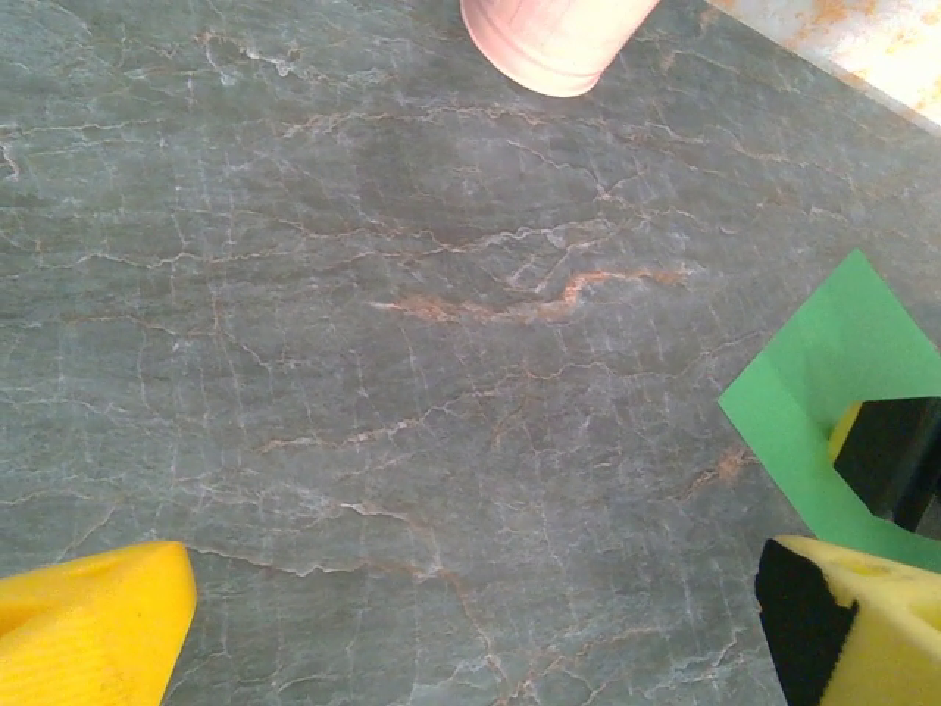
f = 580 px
The off-center distance of the thin bright green paper sheet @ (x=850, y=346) from the gripper centerline is 23.0 cm to the right.
The forward offset of the thin bright green paper sheet from the gripper's fingertips along the gripper's axis is 25.0 cm.
